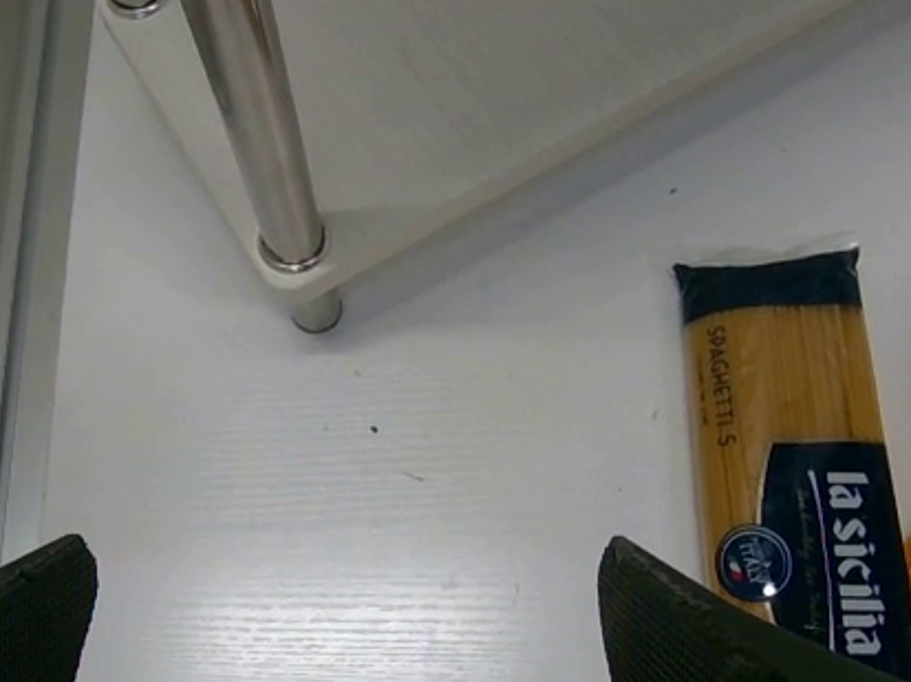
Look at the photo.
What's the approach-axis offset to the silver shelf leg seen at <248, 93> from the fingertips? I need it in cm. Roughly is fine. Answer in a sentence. Ignoring sideways offset, the silver shelf leg seen at <248, 93> is ahead of the fingertips along the gripper's axis by 17 centimetres.
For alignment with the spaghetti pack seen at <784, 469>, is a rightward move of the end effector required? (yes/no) Yes
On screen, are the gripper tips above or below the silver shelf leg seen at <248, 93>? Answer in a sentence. The gripper tips appear below the silver shelf leg seen at <248, 93> in the picture.
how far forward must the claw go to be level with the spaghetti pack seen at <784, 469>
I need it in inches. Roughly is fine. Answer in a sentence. Looking down the gripper's axis, the fingertips are behind the spaghetti pack seen at <784, 469> by 6 inches.
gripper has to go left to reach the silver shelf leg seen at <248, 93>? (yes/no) Yes
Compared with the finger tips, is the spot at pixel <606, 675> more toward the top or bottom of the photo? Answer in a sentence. The spot at pixel <606, 675> is closer to the bottom edge than the finger tips.
